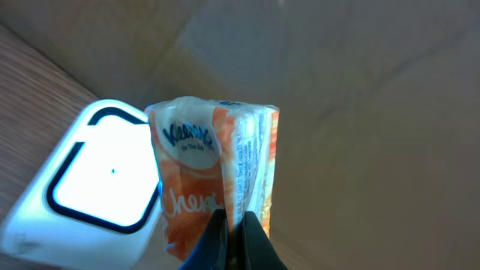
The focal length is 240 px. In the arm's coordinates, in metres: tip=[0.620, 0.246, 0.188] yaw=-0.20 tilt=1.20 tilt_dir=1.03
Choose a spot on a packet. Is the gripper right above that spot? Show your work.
Packet: pixel (237, 143)
Where the gripper would land: (120, 265)
Gap right in the image ≈ -0.018 m (as if seen from straight overhead; perspective puts the point's pixel right of the landing spot)
Gap up in the image ≈ 0.018 m
Image right, in the arm's axes = (cos(yaw), sin(yaw)) = (cos(-0.20), sin(-0.20)) = (0.980, -0.199)
Image up, in the arm's axes = (-sin(yaw), cos(yaw)) = (0.199, 0.980)
Move = gap right × image right + gap up × image up = -0.018 × (0.980, -0.199) + 0.018 × (0.199, 0.980) = (-0.014, 0.021) m
Target = tip + move = (0.620, 0.246) + (-0.014, 0.021) = (0.606, 0.267) m
Length of the move = √((-0.014)² + 0.021²) = 0.025 m
Lined up (within 0.02 m)? 0.025 ≥ 0.02, so no
